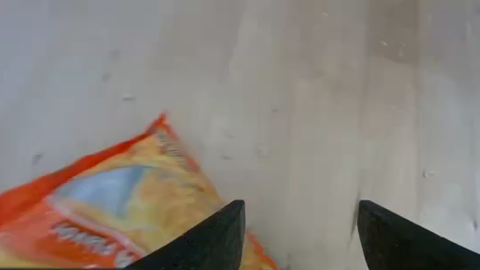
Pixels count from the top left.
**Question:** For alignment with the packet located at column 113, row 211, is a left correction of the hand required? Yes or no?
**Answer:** Yes

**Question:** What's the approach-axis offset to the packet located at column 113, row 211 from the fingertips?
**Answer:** 1.3 centimeters

